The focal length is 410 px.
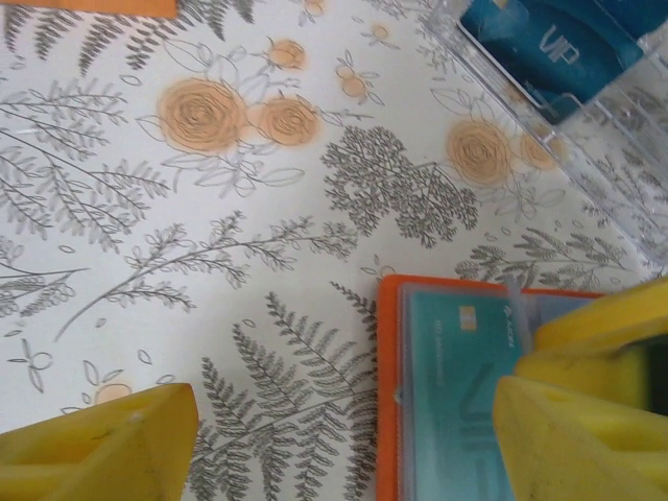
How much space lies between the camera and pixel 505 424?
0.09 meters

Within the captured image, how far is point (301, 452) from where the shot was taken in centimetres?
16.6

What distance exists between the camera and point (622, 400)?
0.08 metres

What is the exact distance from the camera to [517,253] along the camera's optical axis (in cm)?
21.4

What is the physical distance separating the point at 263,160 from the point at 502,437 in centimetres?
15.3

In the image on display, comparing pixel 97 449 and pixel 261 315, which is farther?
pixel 261 315

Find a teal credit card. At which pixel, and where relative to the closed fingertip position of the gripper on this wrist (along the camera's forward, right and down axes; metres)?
[459,401], offset (0.078, 0.050, 0.030)

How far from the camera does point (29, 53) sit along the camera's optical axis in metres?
0.18

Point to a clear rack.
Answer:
(585, 125)

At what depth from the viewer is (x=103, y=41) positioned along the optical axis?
0.19 metres

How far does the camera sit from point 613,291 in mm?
222

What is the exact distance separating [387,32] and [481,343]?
0.18 m

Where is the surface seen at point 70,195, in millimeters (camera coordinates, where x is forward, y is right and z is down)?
(171, -113, -24)

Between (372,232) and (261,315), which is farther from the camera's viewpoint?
(372,232)

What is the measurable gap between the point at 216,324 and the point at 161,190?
0.212 feet

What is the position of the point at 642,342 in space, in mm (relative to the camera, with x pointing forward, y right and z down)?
(80, 60, 18)

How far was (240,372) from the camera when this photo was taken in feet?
0.55

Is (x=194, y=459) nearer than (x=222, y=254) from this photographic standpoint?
Yes

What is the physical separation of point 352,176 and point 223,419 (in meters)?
0.12
